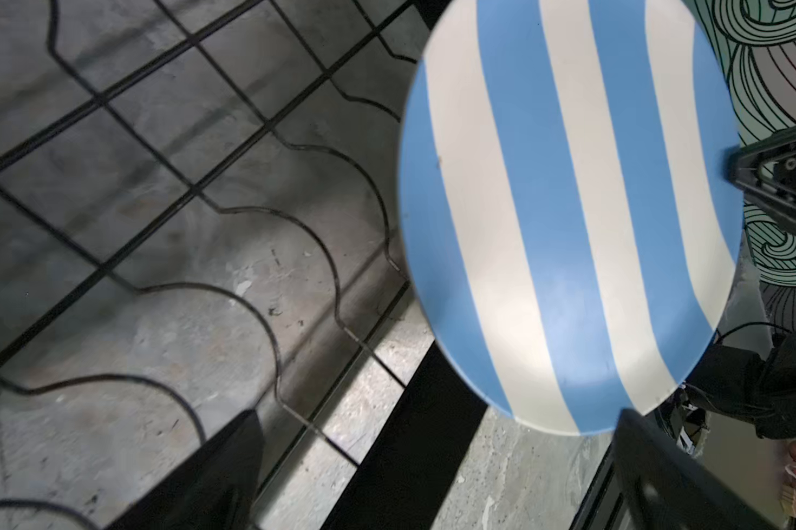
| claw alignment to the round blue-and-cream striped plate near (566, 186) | Right: 5.4 cm, then up: 2.8 cm |
